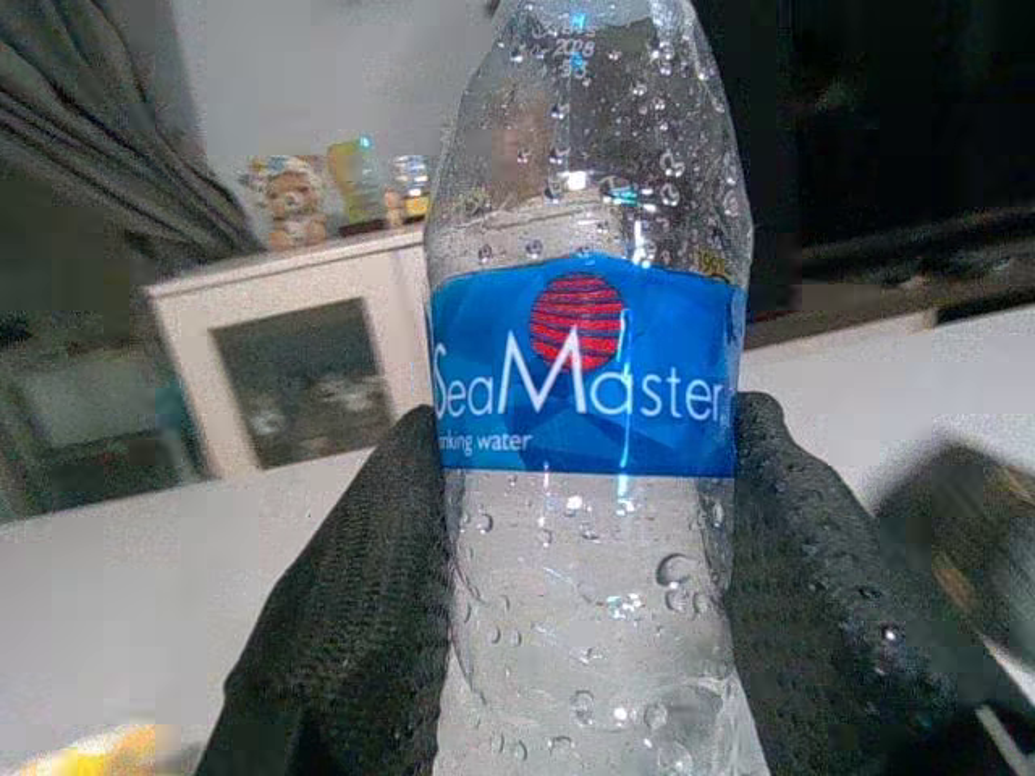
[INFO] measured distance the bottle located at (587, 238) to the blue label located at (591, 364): 1.6 centimeters.
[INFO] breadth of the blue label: 2.6 centimeters.
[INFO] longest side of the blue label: 4.1 centimeters.
